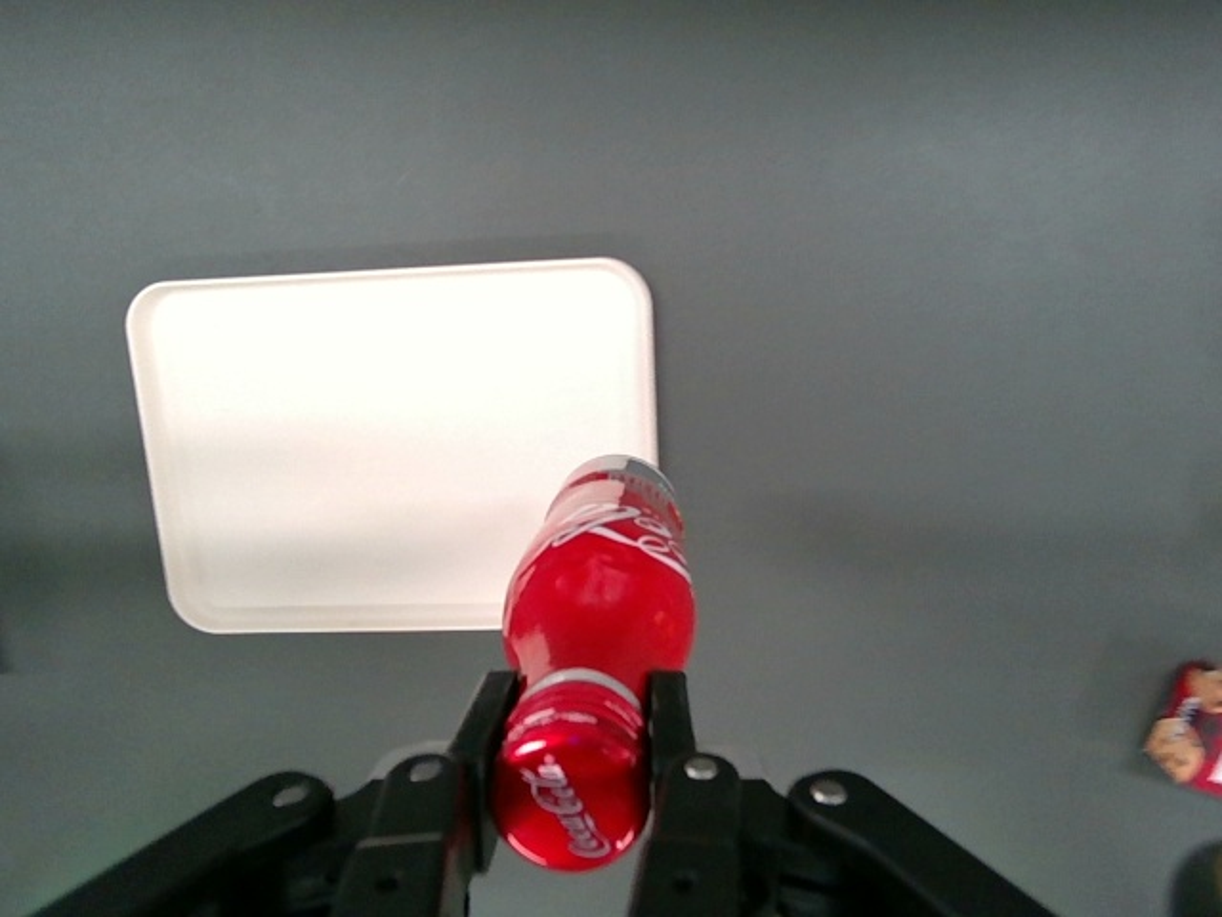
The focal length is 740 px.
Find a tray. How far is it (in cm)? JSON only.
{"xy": [382, 442], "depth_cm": 54.5}
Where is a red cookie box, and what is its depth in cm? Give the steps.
Pixel: (1186, 725)
Opposite edges: (1182, 665), (1182, 784)
Apparent span = 784 - 665 = 119 px
Physical span ≈ 8.3 cm
Distance from the camera = focal length · physical span / apparent span = 740 · 8.3 / 119 = 51.6 cm
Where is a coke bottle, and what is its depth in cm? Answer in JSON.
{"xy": [598, 612], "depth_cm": 16.9}
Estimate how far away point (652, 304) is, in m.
0.520
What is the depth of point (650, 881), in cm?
7.8
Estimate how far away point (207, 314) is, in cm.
53.6
